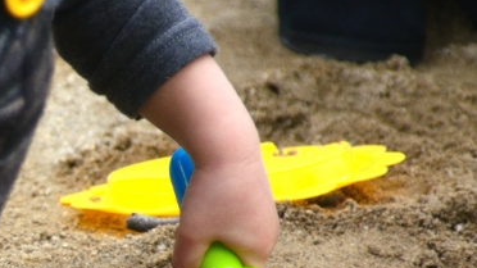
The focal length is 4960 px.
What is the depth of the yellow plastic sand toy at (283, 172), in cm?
262.5
